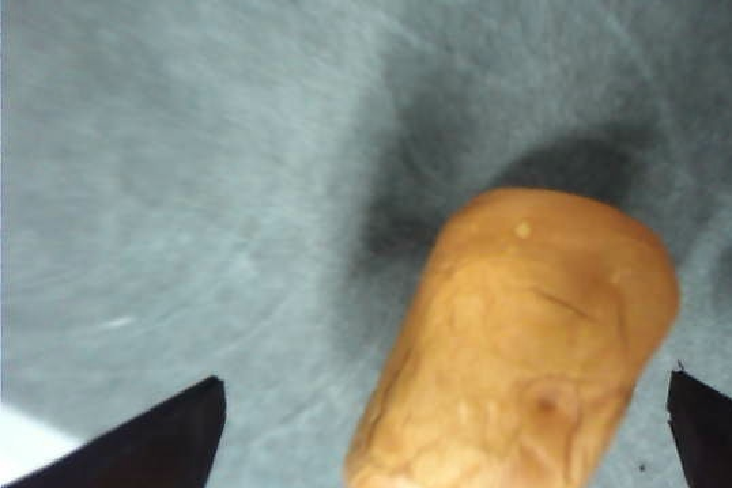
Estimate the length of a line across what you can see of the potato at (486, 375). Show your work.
Physical size ≈ 4.3 cm
Opposite edges: (400, 331), (609, 440)
Size in pixels = √((609 − 400)² + (440 − 331)²) = 236 px
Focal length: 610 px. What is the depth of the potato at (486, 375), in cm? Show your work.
Depth = focal length × physical size / size in pixels = 610 × 4.3 / 236 = 11.1 cm
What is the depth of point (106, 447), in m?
0.09
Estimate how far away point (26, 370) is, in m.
0.18
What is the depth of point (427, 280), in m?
0.12
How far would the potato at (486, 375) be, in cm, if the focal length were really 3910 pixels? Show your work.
Depth = focal length × physical size / size in pixels = 3910 × 4.3 / 236 = 71.2 cm
